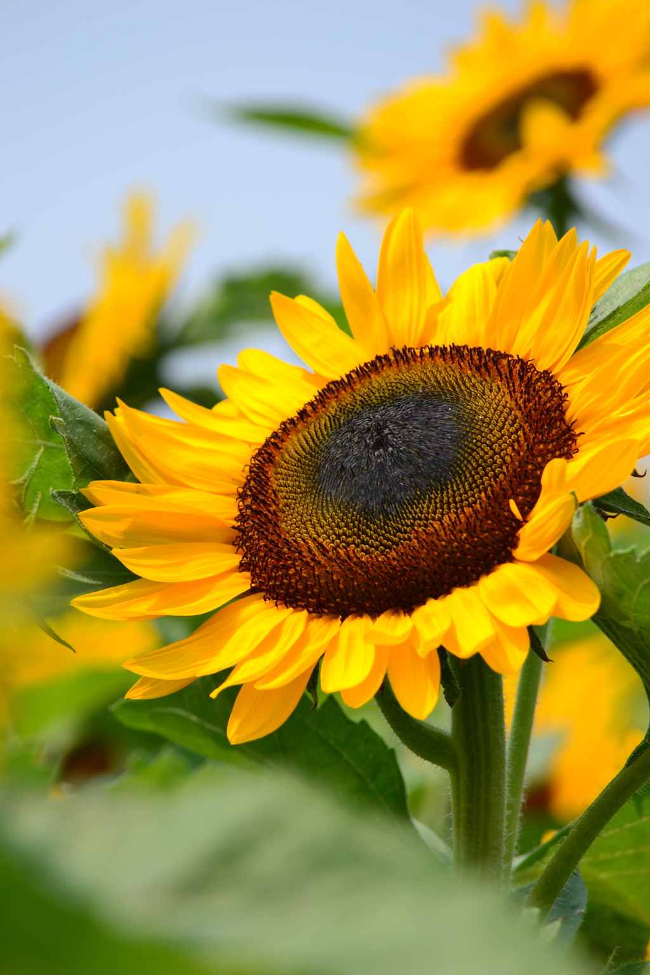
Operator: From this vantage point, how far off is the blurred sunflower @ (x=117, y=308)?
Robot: 94.7 centimetres
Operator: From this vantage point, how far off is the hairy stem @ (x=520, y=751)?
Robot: 41.9 centimetres
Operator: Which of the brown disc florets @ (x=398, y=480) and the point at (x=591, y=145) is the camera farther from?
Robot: the point at (x=591, y=145)
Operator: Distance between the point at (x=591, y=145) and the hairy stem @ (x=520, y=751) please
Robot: 60.5 centimetres
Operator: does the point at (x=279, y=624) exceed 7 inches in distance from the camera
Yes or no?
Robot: yes
